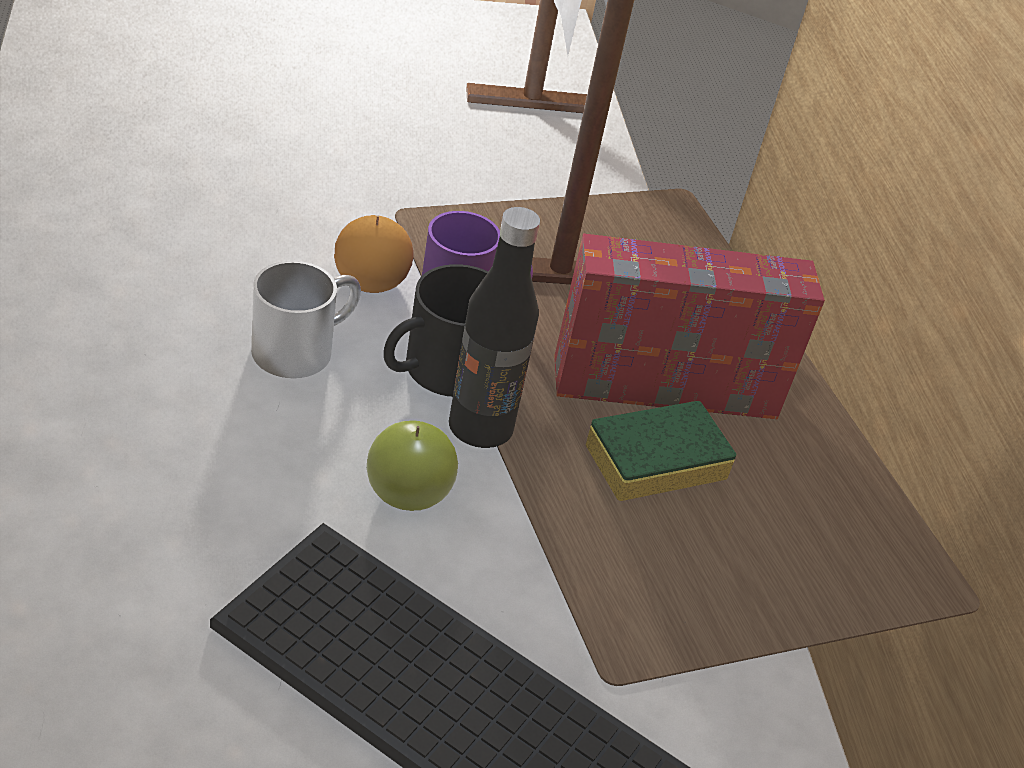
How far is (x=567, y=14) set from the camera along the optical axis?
1354 mm

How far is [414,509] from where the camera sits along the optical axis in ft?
3.680

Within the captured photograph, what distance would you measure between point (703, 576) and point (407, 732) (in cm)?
30.4

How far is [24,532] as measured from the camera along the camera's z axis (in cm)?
106.4

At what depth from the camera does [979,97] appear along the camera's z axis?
147.3 cm

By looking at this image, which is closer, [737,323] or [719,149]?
[737,323]

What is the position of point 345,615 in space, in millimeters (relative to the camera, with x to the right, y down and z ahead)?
(-127, 177, 1032)

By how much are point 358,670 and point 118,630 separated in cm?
18.3

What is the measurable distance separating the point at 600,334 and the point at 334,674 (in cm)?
40.2

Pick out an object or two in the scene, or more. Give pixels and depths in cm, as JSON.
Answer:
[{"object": "bottle", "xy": [498, 338], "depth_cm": 112.2}, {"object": "sponge", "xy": [659, 450], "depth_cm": 119.3}]

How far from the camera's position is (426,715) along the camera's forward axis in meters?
0.978

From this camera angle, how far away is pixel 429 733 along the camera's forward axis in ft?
3.186

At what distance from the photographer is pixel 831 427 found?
4.269 feet

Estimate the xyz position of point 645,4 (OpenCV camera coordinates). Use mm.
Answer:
(341, -969, 3457)

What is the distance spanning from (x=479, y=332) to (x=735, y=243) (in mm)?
1147

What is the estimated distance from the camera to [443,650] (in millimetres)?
1023

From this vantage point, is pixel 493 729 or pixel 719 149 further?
pixel 719 149

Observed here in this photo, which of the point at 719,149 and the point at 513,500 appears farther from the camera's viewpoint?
the point at 719,149
